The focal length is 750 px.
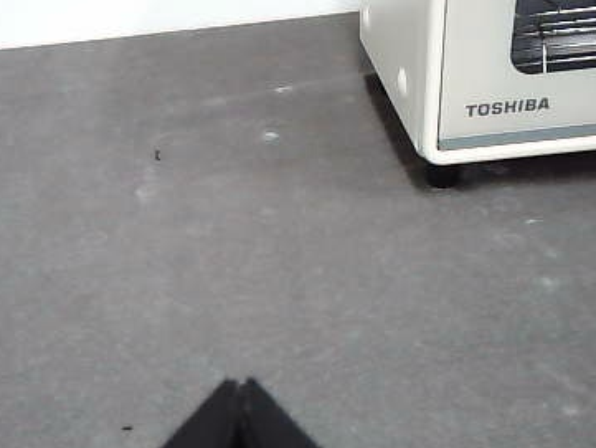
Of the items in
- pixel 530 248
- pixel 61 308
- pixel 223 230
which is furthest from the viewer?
pixel 223 230

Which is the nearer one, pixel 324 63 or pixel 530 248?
pixel 530 248

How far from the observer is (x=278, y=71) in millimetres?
602

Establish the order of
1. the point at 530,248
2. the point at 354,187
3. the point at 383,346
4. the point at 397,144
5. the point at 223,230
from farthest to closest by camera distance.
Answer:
the point at 397,144, the point at 354,187, the point at 223,230, the point at 530,248, the point at 383,346

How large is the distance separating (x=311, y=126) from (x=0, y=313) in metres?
0.246

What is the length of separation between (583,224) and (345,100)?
0.209 meters

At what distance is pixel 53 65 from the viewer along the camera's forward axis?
649 millimetres

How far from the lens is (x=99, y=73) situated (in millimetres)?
625

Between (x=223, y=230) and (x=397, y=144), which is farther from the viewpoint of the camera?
(x=397, y=144)

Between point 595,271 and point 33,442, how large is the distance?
0.840 ft

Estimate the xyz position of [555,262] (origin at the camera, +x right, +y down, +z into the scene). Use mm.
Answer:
(121, 18, 365)

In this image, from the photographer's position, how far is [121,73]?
621 millimetres

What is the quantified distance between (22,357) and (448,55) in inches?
9.56

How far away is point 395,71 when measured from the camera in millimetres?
451

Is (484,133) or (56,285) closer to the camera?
(56,285)

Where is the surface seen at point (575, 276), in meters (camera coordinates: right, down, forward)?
(0.126, 0.024, 0.354)

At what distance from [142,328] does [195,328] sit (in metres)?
0.024

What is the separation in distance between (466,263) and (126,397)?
0.173 meters

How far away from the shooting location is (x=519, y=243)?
379 mm

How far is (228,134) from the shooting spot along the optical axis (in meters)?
0.507

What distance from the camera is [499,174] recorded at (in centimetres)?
43.9

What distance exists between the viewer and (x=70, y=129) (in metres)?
0.527

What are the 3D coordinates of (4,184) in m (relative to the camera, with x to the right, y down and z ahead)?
(-0.185, -0.025, 0.462)
